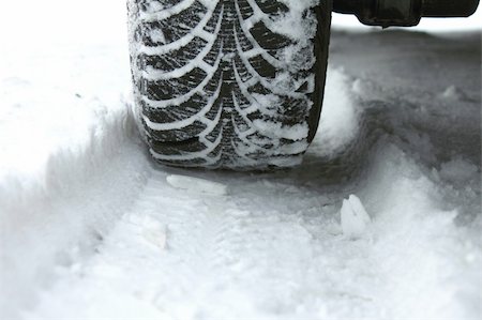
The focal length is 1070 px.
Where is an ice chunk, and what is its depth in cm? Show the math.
Location: (197, 184)
Edges: (166, 179), (226, 191)
Span in pixels = sqrt((226 - 166)^2 + (191 - 179)^2) = 61 px
Physical span ≈ 6.7 cm
Depth = focal length * physical span / span in pixels = 1070 * 6.7 / 61 = 117.5 cm
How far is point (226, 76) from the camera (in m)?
1.12
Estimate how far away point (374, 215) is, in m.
1.12
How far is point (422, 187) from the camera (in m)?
1.12
